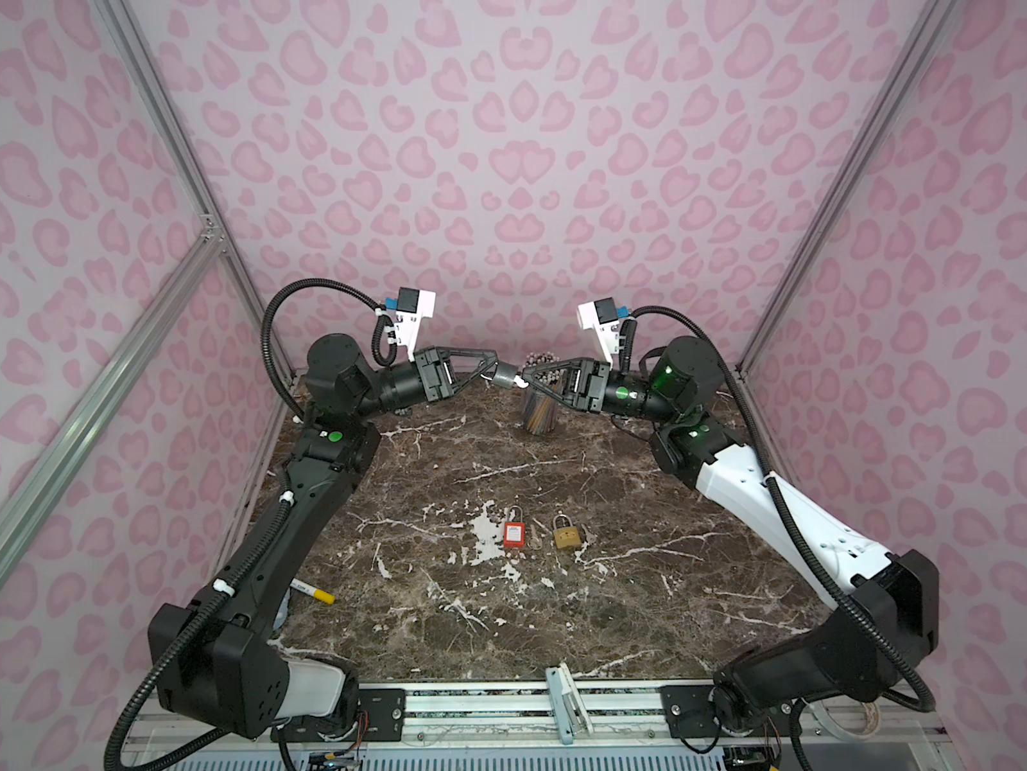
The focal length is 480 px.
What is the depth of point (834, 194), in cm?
90.3
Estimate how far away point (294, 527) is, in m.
0.47
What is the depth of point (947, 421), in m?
0.73
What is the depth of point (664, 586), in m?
0.88
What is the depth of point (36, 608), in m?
0.60
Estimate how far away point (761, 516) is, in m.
0.50
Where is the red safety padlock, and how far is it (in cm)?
(515, 534), 92.6 cm
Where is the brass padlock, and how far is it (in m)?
(567, 536), 0.929 m
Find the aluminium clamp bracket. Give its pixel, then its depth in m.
(570, 715), 0.727 m
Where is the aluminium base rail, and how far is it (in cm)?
(500, 725), 74.4 cm
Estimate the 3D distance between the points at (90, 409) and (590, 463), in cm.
86.7
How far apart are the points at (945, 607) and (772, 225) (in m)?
0.73
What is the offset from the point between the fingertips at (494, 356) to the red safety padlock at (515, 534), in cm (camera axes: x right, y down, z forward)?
4.2, 31.0, 30.1
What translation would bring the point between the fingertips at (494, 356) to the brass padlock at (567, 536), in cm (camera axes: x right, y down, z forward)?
14.2, 31.3, 30.4
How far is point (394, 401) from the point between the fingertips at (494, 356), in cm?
14.1
